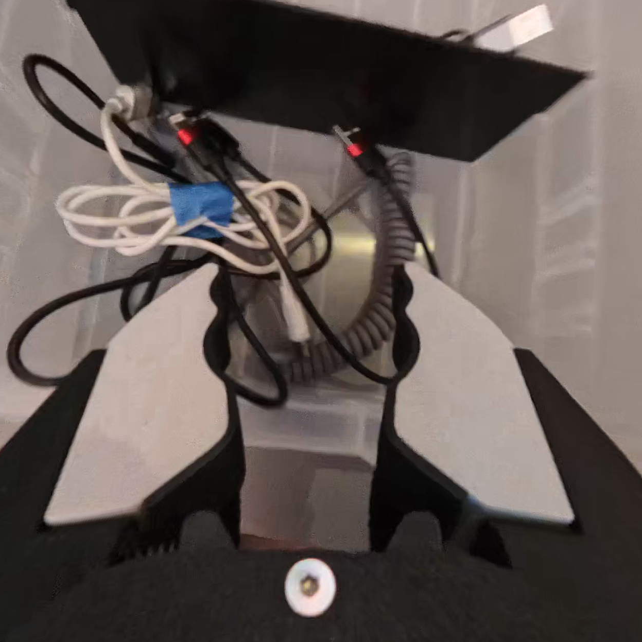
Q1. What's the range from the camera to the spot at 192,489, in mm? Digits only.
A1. 67

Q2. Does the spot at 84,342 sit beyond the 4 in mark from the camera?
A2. yes

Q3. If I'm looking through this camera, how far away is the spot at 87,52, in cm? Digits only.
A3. 16.2

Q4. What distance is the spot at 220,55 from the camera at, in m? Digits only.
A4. 0.161

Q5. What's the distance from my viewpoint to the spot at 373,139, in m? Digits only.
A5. 0.211

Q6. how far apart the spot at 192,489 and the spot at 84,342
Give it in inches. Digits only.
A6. 5.9

